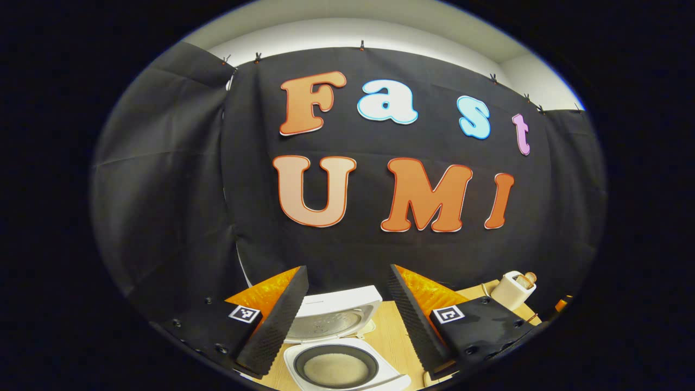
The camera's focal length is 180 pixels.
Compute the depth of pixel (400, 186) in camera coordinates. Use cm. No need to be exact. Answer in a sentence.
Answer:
Measured from the camera, pixel (400, 186) is 62 cm away.
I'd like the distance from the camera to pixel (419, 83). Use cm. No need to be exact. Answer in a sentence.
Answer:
Measured from the camera, pixel (419, 83) is 54 cm away.
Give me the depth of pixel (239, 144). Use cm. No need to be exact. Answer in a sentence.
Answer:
Measured from the camera, pixel (239, 144) is 66 cm away.
